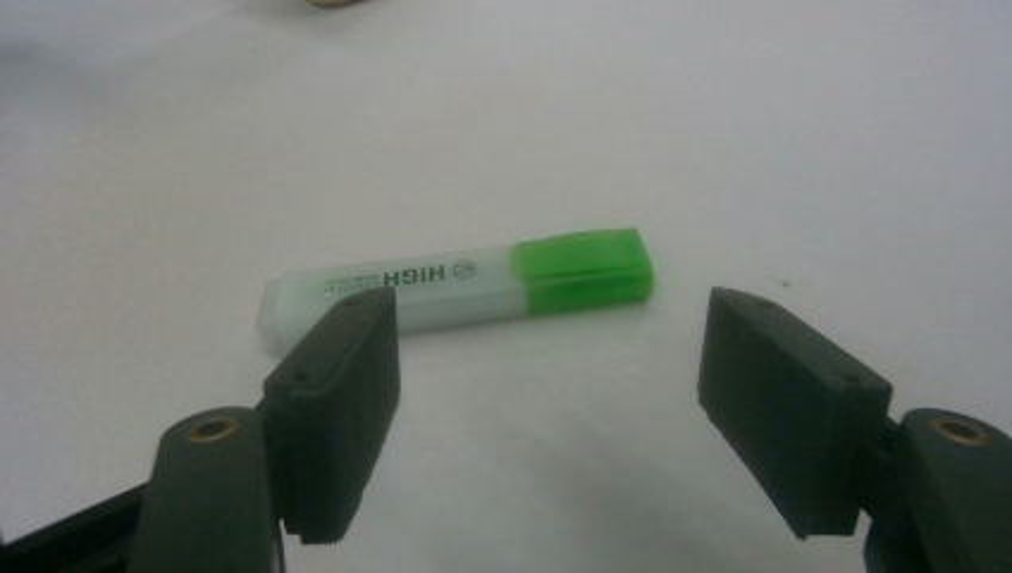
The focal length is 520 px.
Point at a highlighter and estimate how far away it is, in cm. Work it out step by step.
Position in the image: (461, 285)
Edges: (259, 317), (649, 261)
Apparent size = √((649 - 259)² + (317 - 261)²) = 394 px
Physical size ≈ 12.6 cm
Depth = focal length · physical size / apparent size = 520 · 12.6 / 394 = 16.6 cm
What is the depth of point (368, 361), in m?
0.082
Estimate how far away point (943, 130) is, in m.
0.215
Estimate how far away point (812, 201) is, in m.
0.194
